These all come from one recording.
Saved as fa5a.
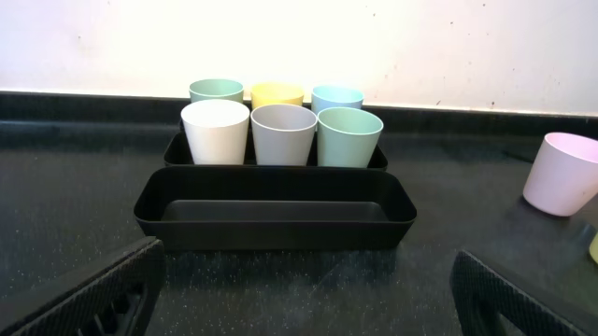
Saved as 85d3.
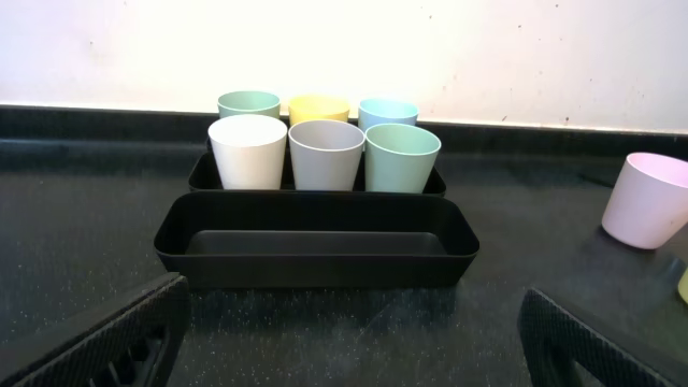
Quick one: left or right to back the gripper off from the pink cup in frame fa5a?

Left

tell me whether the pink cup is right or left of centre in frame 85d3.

Right

